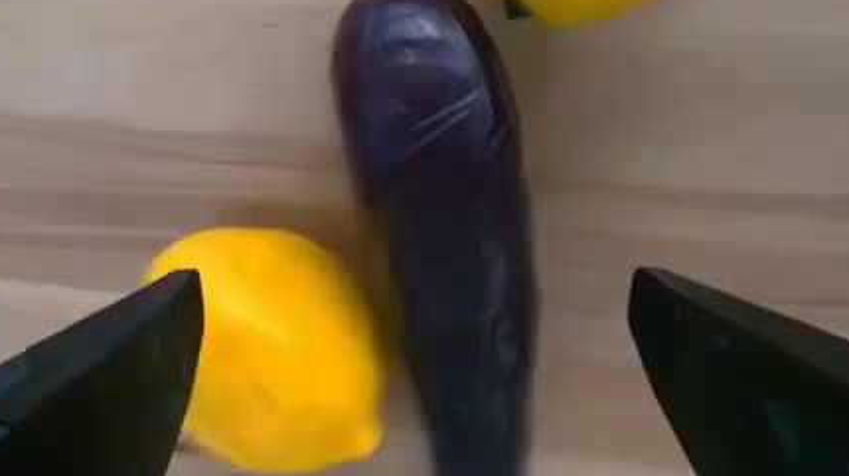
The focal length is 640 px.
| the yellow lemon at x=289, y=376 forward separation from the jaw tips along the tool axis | 3 cm |
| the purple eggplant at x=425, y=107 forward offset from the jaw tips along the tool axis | 4 cm |
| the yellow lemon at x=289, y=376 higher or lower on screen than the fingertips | lower |
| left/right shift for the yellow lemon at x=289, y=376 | left 3 cm |
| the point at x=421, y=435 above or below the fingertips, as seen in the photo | below |
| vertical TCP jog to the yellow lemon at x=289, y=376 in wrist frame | down 4 cm |
